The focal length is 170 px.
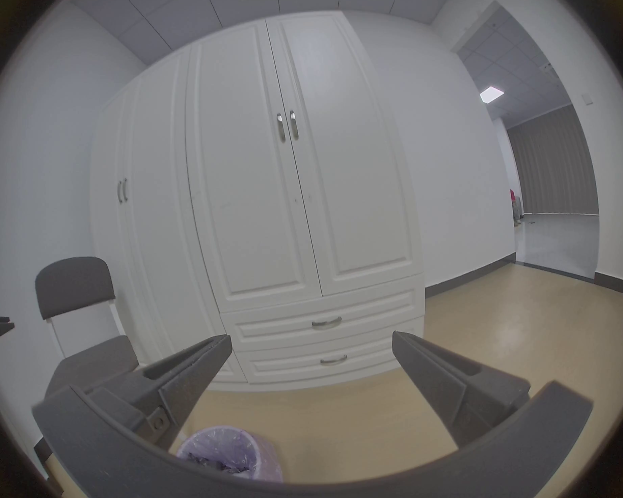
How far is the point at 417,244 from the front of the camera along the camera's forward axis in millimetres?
581

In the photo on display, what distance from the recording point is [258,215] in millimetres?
563

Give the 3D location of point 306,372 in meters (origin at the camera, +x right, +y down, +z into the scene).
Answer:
(-0.017, 0.515, 0.639)

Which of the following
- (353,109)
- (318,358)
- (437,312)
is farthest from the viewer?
(437,312)

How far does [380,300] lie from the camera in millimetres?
603

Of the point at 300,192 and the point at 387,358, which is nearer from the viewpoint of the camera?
the point at 300,192

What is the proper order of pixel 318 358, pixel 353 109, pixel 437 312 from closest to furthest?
pixel 353 109, pixel 318 358, pixel 437 312

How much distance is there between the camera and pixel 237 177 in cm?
54.3

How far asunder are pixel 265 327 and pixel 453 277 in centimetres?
144.3

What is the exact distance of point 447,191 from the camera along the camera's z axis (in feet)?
3.572

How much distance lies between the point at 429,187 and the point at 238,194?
125.0 centimetres

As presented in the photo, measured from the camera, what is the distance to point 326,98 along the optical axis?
51.0cm

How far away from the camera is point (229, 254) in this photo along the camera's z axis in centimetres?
57.7

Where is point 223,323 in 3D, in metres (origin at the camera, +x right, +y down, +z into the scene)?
(-0.344, 0.291, 0.607)

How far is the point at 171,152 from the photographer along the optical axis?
51.8 centimetres

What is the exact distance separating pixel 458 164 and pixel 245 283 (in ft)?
5.511

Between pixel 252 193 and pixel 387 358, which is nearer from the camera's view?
pixel 252 193

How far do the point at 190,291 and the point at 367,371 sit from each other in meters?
0.812

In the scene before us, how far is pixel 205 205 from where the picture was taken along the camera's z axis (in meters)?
0.551

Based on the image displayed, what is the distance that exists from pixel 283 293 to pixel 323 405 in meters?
0.500

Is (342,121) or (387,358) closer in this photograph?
(342,121)

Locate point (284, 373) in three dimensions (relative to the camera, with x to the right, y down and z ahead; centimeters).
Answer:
(-11.3, 52.4, 63.9)

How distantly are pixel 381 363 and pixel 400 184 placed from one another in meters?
0.726
